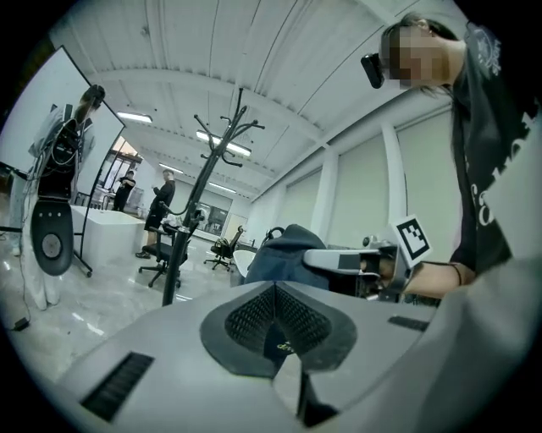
Of the cap at (284, 253) and the spot at pixel (220, 287), the one with the larger depth is the spot at pixel (220, 287).
The spot at pixel (360, 186) is at a depth of 1.36 metres.
Looking through the camera, the spot at pixel (218, 205) is about 4.44 metres away.
Along the depth axis, the spot at pixel (340, 163) lies beyond the spot at pixel (322, 104) by 0.39 metres.
A string stretched from the spot at pixel (340, 163) to the cap at (284, 253) would measure 2.12 metres.
Between the spot at pixel (220, 287) and the spot at pixel (173, 117), the distance is 3.88 metres.
